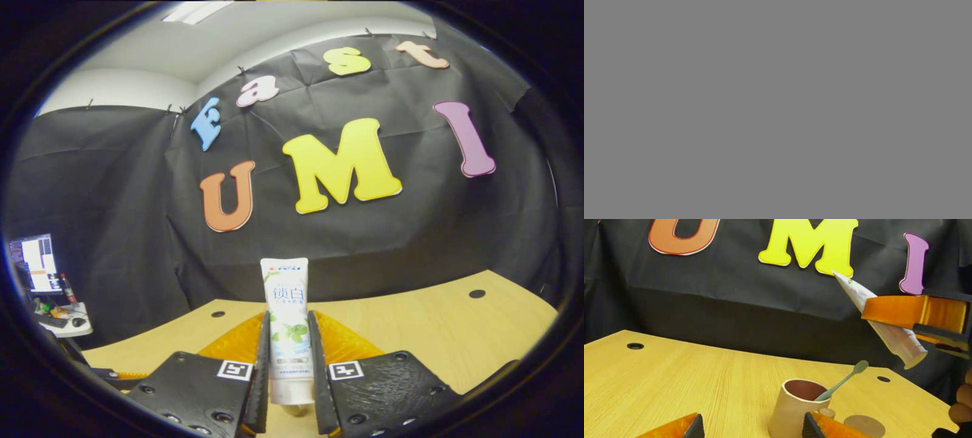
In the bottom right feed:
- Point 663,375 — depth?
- 36.5 cm
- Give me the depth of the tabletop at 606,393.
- 23.3 cm
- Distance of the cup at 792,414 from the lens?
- 23.6 cm
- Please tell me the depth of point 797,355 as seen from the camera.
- 69.2 cm
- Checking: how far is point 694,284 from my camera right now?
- 60.0 cm
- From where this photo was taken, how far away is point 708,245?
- 59.6 cm
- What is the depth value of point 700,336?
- 63.5 cm
